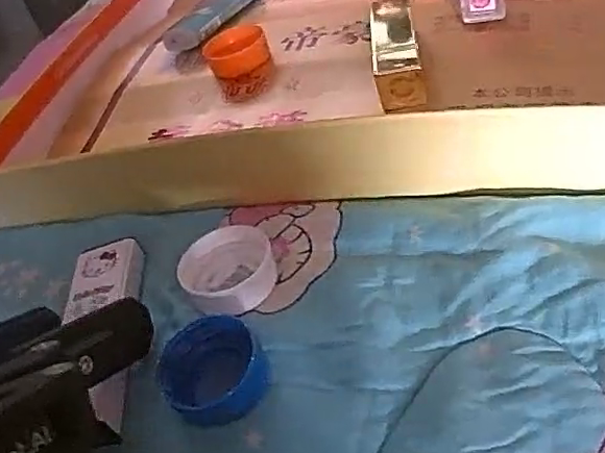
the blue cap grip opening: 3 centimetres
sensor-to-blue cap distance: 18 centimetres
